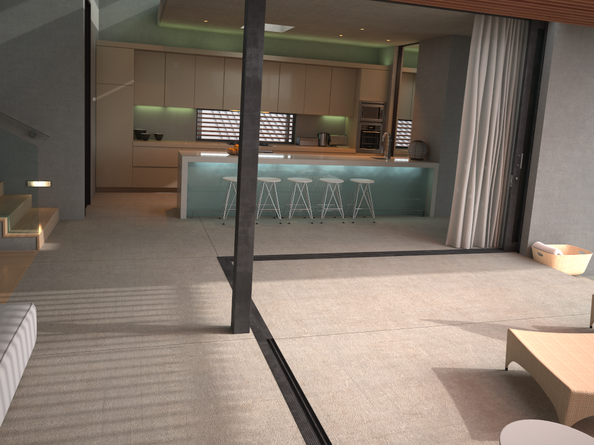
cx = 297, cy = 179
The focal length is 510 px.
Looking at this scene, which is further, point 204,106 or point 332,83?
point 332,83

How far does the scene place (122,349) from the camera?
3477 mm

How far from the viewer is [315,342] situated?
12.4 ft

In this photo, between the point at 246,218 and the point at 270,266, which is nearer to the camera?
the point at 246,218

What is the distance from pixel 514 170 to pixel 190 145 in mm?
5404

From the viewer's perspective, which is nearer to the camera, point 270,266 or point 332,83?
point 270,266

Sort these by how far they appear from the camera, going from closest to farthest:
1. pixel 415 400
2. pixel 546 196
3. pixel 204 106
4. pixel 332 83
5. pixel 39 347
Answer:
pixel 415 400 → pixel 39 347 → pixel 546 196 → pixel 204 106 → pixel 332 83

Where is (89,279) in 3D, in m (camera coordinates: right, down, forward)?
(-1.92, 0.92, 4.73)

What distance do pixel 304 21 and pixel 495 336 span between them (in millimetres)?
5308

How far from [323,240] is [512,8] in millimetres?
3412

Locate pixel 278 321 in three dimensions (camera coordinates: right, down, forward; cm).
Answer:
(-15, 114, 411)

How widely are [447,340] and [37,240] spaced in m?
4.25

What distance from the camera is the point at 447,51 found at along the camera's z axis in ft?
27.0

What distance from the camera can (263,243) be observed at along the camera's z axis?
631 cm

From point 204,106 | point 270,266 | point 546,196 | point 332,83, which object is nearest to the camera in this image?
point 270,266

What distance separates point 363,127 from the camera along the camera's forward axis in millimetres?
10136

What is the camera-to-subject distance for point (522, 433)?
220 centimetres

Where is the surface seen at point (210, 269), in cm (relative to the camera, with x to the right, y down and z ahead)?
(-88, 92, 520)

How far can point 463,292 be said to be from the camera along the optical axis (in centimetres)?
505

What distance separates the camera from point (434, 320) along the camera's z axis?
4.32 meters

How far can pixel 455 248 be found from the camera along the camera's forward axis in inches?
259

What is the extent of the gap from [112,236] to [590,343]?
5.05 meters

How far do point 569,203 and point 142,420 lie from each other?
584 cm
